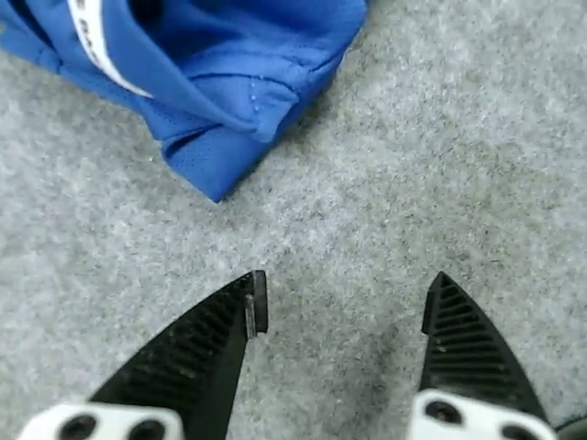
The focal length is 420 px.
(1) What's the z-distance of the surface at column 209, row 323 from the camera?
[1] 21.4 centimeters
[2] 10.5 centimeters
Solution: [2]
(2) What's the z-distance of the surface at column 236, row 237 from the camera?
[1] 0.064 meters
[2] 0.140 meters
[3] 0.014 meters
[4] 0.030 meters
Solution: [2]
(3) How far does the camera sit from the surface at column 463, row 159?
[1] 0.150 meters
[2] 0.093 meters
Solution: [1]
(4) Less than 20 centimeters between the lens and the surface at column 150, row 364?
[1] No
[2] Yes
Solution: [2]
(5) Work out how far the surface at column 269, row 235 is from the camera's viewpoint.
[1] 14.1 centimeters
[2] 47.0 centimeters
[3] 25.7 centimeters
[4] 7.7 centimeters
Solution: [1]
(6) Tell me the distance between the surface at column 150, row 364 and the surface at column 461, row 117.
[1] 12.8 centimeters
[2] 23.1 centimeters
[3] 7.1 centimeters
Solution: [1]
